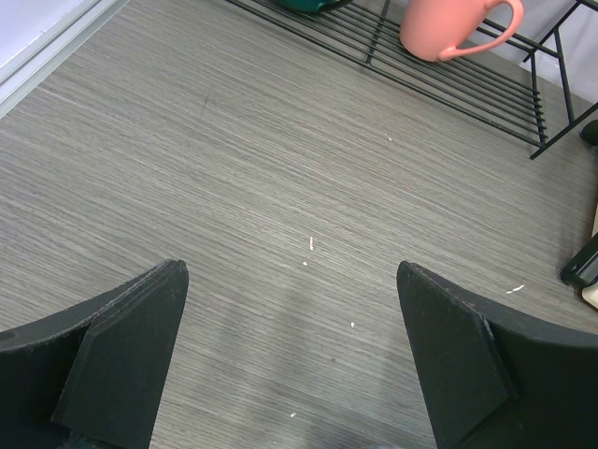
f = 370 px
1. I'm trying to figure out if pixel (9, 138) or pixel (516, 415) is closer to the camera. Which? Return JSON.
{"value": "pixel (516, 415)"}
2. I'm trying to figure out if pixel (330, 377) or pixel (504, 160) is closer to the camera. Which? Return JSON.
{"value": "pixel (330, 377)"}
3. I'm trying to figure out if pixel (202, 18) or pixel (374, 414) is closer to the camera. Which? Return JSON.
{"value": "pixel (374, 414)"}
4. How far from pixel (330, 377) is pixel (504, 160), in cm? Return JSON.
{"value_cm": 29.2}
5. Estimate how far from the lens pixel (326, 360) is. [cm] Return JSON.
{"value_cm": 24.5}
6. Based on this photo, what's the distance between pixel (516, 415) and pixel (202, 18), in cm? Return JSON.
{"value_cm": 39.6}
7. Give an estimate of the distance between pixel (326, 360) and pixel (374, 414). [cm] Return JSON.
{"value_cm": 4.6}
